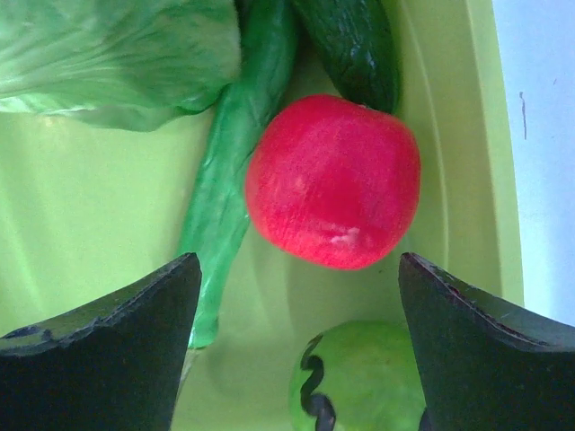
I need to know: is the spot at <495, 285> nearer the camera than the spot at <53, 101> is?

yes

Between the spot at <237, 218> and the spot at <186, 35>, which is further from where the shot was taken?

the spot at <237, 218>

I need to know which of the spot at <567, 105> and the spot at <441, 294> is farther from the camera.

the spot at <567, 105>

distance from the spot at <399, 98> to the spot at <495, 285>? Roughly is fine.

4 inches

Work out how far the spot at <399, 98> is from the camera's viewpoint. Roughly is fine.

7 inches

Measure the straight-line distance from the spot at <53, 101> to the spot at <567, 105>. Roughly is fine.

10 inches

